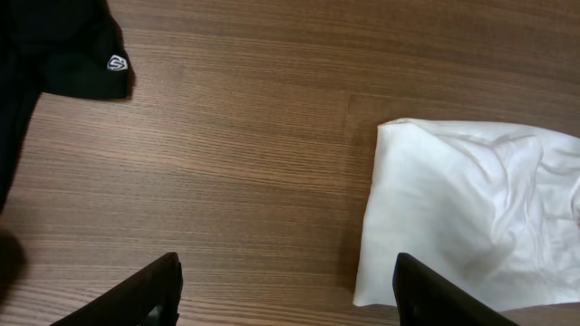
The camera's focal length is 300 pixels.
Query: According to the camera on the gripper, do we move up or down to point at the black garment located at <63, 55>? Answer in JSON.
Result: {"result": "up"}
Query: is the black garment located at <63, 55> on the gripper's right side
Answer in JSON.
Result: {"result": false}
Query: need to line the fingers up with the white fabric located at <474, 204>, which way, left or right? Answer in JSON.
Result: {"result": "right"}
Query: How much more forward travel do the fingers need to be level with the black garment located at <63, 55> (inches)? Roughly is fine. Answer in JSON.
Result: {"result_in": 8}
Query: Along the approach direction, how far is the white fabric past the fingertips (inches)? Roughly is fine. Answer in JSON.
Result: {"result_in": 7}
